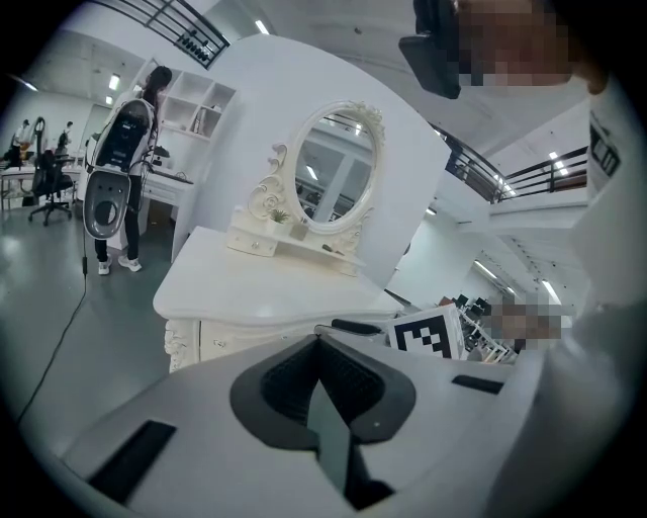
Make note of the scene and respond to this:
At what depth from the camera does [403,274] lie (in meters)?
3.468

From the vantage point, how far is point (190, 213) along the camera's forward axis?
1443 millimetres

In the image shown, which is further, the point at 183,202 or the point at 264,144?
the point at 264,144

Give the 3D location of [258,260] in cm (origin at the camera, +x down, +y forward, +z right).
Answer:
(0.7, 51.5, -22.0)

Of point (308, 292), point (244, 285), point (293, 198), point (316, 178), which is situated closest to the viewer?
point (244, 285)

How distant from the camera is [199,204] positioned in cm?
146.7

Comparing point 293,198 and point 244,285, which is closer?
point 244,285

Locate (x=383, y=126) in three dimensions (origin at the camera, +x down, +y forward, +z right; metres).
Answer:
(-0.689, 0.618, 0.329)

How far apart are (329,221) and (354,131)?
1.611 feet

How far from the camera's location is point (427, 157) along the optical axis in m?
0.918

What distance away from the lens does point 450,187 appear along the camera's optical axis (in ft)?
7.307

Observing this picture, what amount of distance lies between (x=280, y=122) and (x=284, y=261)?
1516 millimetres

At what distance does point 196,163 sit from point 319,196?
1.689 m

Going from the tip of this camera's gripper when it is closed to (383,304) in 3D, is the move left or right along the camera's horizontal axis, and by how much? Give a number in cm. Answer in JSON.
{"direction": "right", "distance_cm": 29.9}

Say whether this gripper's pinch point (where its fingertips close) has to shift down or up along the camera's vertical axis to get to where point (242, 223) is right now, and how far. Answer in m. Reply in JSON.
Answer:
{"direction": "up", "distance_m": 0.179}

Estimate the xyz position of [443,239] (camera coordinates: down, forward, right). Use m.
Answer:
(-0.484, 3.206, 3.065)

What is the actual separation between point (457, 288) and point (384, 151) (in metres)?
4.542

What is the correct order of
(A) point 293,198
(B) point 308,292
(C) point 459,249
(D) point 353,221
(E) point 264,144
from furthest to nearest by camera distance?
(C) point 459,249
(E) point 264,144
(D) point 353,221
(A) point 293,198
(B) point 308,292

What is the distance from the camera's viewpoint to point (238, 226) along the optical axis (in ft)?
1.510

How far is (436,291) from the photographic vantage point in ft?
11.147

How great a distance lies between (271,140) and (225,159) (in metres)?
0.559

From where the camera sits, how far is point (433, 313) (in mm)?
126

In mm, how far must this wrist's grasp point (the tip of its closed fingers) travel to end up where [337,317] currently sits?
382

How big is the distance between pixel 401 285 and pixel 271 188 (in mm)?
3812

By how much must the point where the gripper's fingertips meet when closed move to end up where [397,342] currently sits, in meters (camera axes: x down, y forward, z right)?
(0.034, 0.027, 0.072)

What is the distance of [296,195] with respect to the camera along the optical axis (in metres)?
0.618

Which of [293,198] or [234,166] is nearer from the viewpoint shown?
[293,198]
